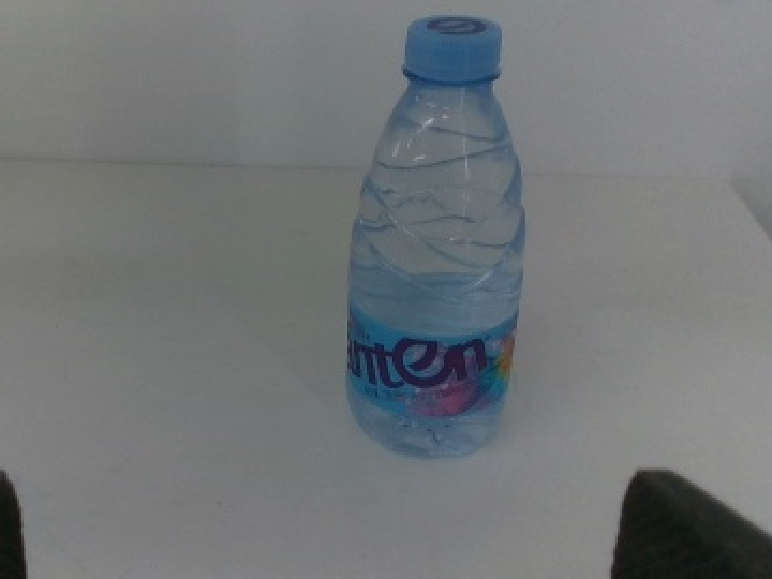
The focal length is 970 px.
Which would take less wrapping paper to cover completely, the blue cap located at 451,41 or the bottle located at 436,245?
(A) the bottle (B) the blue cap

B

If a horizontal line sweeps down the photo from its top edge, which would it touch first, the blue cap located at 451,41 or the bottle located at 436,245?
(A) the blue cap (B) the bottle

A

